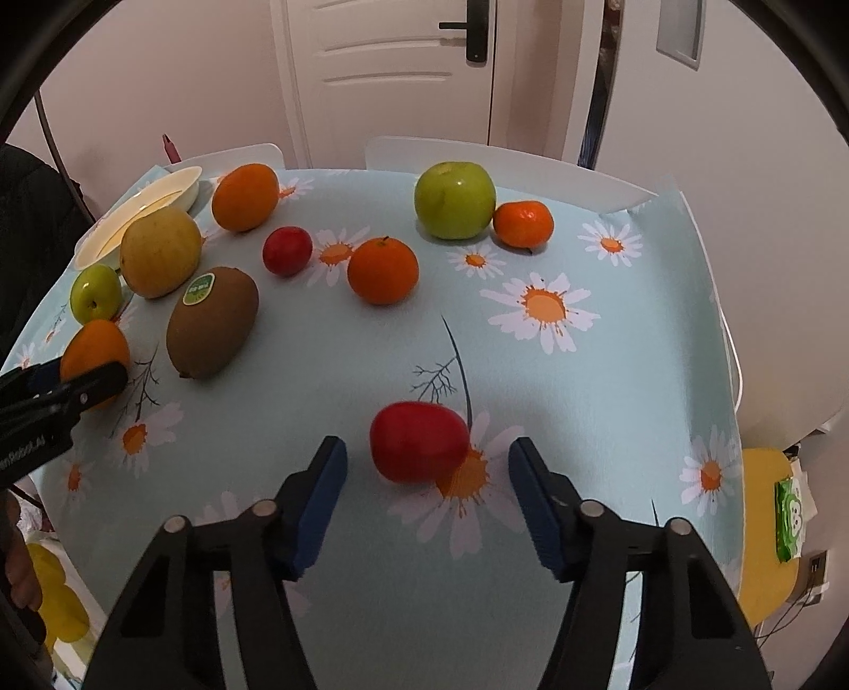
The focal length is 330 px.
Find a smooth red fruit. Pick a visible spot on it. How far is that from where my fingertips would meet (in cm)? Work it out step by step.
Where the fingertips would meet: at (428, 451), depth ≈ 12.9 cm
Smooth red fruit: at (419, 441), depth ≈ 10.3 cm
Ahead = object depth − fingertip depth = 10.3 − 12.9 = -2.6 cm
Right of the fingertips ≈ -0.3 cm
Down from the fingertips ≈ -1.1 cm
Distance = √(ahead² + right² + down²) = √((-2.6)² + (-0.3)² + (-1.1)²) = 2.8 cm
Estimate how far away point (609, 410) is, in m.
0.133
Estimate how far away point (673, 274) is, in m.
0.158
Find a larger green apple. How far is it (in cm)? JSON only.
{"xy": [455, 195], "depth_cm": 16.9}
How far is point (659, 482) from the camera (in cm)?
11.0
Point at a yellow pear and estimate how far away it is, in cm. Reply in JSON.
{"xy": [160, 248], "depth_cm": 15.6}
